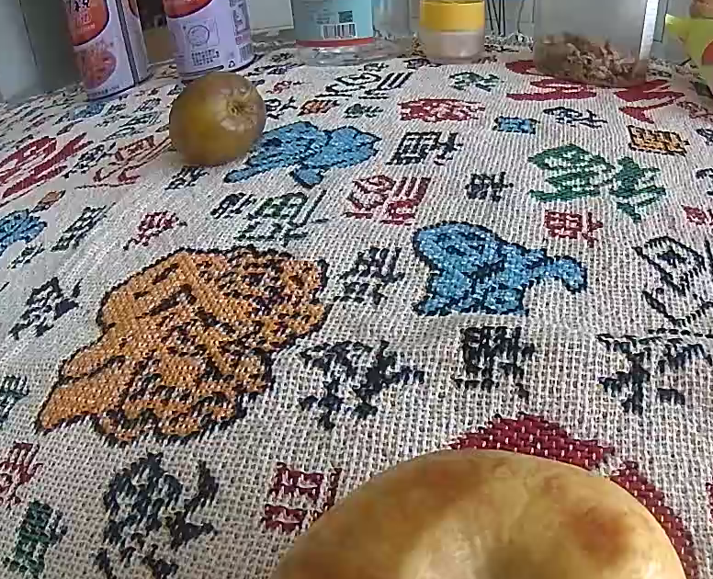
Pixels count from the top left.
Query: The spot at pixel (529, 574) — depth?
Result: 60mm
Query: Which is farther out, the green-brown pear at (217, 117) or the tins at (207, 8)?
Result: the tins
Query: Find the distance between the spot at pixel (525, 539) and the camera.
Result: 63mm
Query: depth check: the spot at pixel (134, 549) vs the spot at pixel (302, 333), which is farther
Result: the spot at pixel (302, 333)
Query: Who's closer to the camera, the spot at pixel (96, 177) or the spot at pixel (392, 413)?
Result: the spot at pixel (392, 413)
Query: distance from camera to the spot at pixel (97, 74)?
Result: 446mm
